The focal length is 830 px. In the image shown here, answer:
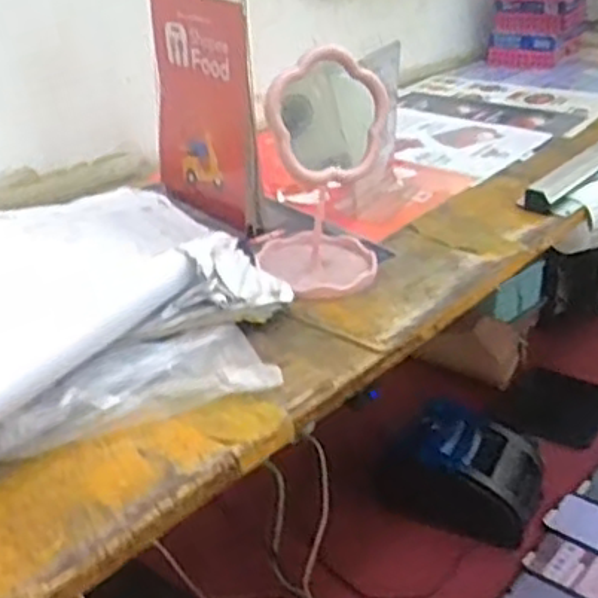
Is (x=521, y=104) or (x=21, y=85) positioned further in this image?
(x=521, y=104)

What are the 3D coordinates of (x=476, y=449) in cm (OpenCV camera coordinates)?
(22.2, 18.7, 104.0)

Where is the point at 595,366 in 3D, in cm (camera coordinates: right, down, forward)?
(50.8, 11.5, 141.2)

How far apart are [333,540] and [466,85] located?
0.697m

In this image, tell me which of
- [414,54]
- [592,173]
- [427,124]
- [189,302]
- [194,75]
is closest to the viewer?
[189,302]

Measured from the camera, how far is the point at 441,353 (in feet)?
4.261

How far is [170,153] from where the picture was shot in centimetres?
84.5

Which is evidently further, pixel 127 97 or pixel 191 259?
pixel 127 97

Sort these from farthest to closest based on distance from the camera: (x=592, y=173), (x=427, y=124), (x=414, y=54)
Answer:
(x=414, y=54) → (x=427, y=124) → (x=592, y=173)

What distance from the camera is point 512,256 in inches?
28.38

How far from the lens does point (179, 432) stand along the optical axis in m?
0.515

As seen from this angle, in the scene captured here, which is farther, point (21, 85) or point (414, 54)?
point (414, 54)

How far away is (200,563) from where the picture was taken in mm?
916

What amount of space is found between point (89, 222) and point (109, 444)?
31.6 cm

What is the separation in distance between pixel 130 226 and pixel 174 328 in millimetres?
215

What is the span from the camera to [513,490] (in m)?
1.013

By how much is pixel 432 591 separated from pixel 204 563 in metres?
0.249

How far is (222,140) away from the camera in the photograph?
2.499 ft

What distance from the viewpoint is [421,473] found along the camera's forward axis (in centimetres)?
106.8

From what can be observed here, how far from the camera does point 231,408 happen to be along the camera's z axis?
0.535 meters

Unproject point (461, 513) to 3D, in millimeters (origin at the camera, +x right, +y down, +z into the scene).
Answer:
(202, 264, 1036)

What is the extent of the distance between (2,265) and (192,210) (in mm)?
198

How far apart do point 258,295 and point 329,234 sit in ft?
0.543
